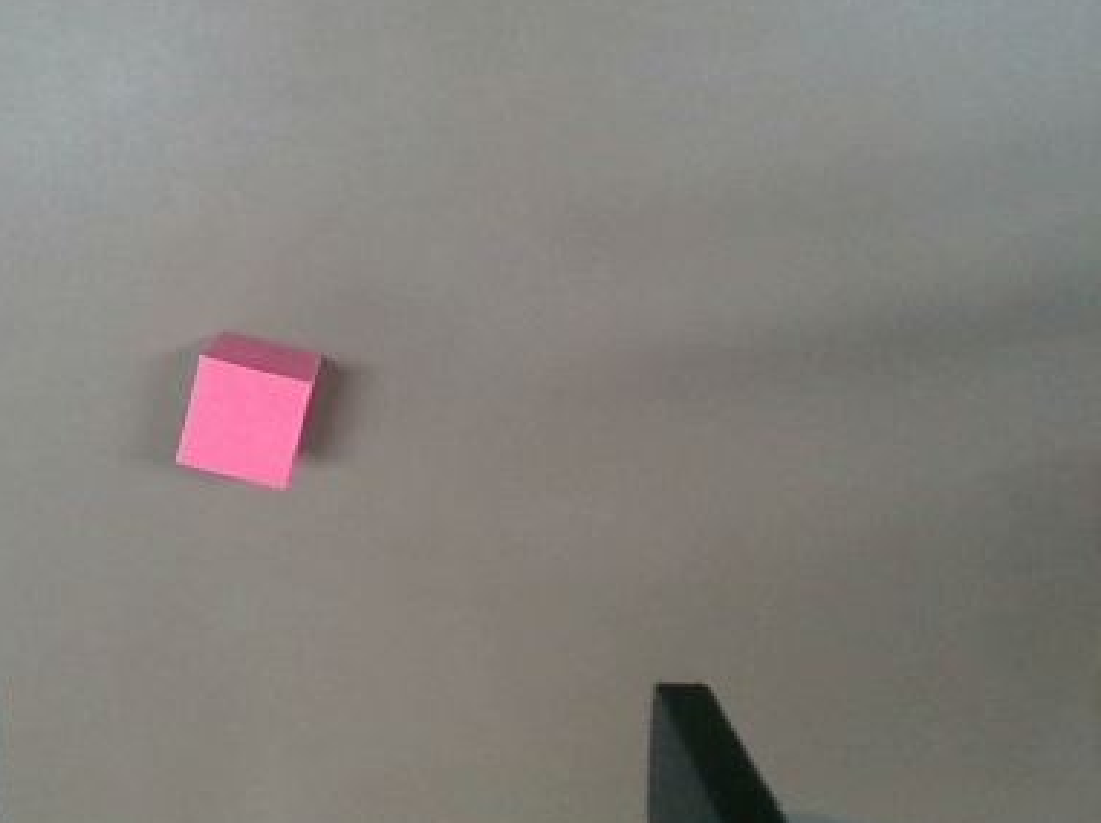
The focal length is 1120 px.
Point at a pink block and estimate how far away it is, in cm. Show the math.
Location: (252, 385)
Edges: (231, 473), (264, 342)
Span in the image = √((264 − 231)² + (473 − 342)²) = 135 px
Physical span ≈ 7.3 cm
Distance from the camera = focal length × physical span ÷ span in the image = 1120 × 7.3 ÷ 135 = 60.6 cm
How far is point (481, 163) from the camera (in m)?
0.611
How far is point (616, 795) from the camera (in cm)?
68.0
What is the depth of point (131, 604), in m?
0.664
